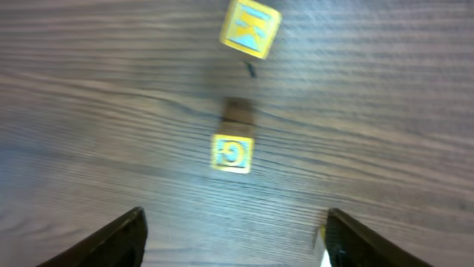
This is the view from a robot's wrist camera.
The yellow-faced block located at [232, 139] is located 0.088 metres from the end effector's fingertips.
